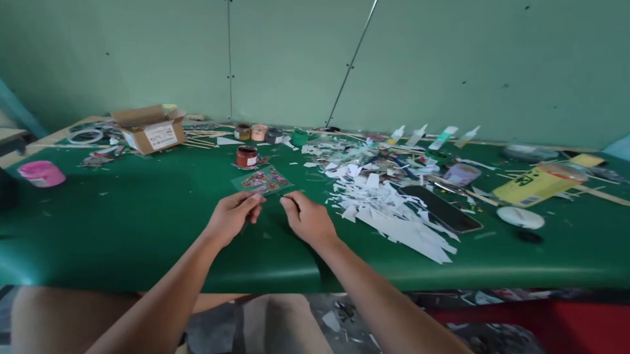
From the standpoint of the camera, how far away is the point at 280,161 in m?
0.581

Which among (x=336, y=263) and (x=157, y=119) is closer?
(x=336, y=263)

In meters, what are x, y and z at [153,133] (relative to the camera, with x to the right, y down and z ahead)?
(-0.407, -0.146, 0.444)

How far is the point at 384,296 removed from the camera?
291 mm

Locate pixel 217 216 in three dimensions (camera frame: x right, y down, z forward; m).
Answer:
(-0.149, 0.081, 0.295)

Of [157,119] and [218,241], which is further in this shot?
[157,119]

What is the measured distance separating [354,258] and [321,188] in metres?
0.224

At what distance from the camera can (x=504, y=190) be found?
610 millimetres

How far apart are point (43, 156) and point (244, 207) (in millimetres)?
565

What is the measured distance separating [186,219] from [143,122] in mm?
399

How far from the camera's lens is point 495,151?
97.2 centimetres

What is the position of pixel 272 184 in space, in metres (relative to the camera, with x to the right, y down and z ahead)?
(-0.102, 0.024, 0.480)

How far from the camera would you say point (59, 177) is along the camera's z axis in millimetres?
313

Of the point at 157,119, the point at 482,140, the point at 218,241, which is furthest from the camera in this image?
the point at 482,140

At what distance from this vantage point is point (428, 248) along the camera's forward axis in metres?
0.435

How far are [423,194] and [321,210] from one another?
1.111 feet

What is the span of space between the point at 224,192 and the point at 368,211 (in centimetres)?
30.6

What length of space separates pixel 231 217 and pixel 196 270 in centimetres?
10.1

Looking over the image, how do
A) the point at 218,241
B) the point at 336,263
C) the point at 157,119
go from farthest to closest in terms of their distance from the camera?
the point at 157,119 > the point at 336,263 > the point at 218,241

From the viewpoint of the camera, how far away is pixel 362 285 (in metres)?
0.300

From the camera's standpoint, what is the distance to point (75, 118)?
0.662 m

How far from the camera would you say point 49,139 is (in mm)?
418

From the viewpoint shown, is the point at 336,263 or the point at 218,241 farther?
the point at 336,263
